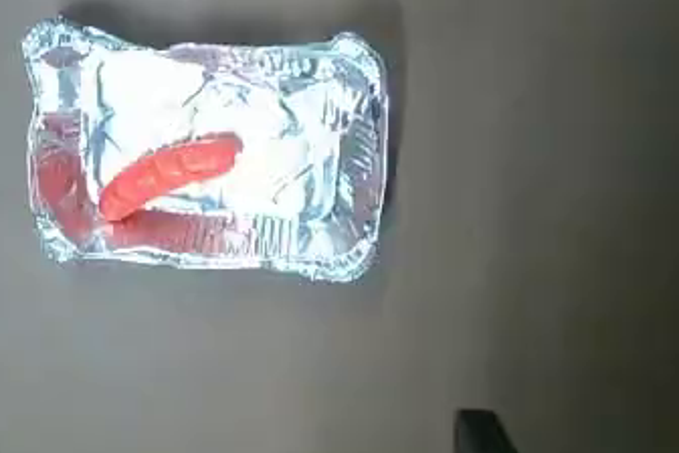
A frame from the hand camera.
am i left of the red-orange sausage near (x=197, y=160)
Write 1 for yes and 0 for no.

0

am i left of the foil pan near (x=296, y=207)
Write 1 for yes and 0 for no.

1

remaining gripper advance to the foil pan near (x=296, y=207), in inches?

about 14.7 inches

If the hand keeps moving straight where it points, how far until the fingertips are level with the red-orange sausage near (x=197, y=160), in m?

about 0.365 metres

